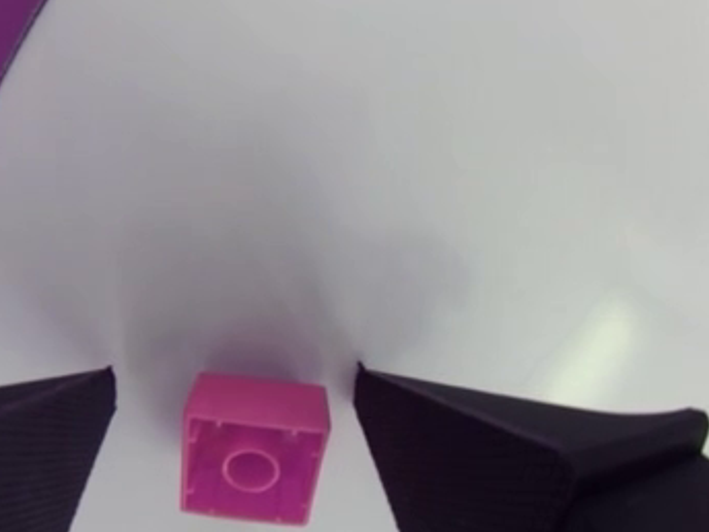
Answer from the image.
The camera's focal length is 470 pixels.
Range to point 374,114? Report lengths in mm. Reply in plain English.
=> As far as I can tell, point 374,114 is 103 millimetres from the camera.
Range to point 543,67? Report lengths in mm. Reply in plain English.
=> As far as I can tell, point 543,67 is 106 millimetres from the camera.
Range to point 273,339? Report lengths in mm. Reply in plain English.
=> As far as I can tell, point 273,339 is 113 millimetres from the camera.
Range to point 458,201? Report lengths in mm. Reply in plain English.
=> As far as I can tell, point 458,201 is 111 millimetres from the camera.
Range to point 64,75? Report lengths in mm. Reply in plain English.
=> As far as I can tell, point 64,75 is 90 millimetres from the camera.
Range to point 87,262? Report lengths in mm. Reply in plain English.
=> As far as I can tell, point 87,262 is 102 millimetres from the camera.
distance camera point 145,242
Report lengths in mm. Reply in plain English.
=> The depth of point 145,242 is 103 millimetres.
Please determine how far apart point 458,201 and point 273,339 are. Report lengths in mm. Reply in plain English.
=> distance from point 458,201 to point 273,339 is roughly 56 millimetres
